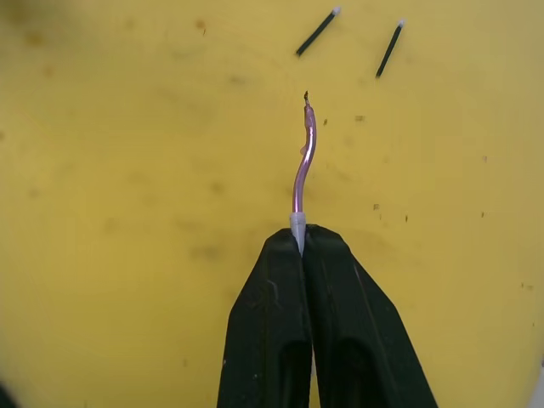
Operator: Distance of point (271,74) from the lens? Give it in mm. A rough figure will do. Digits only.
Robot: 163
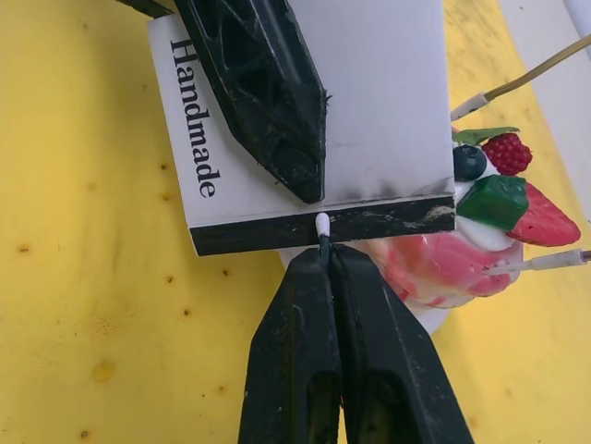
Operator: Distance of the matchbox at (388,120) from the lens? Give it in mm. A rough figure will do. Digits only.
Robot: 93
